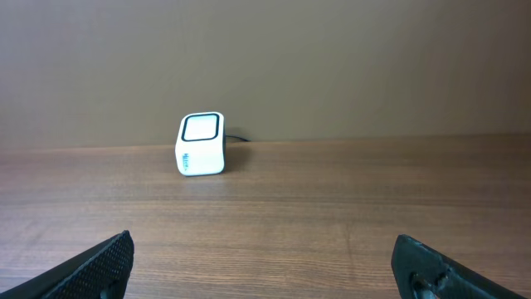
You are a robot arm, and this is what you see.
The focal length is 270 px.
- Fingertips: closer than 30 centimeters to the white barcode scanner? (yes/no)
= No
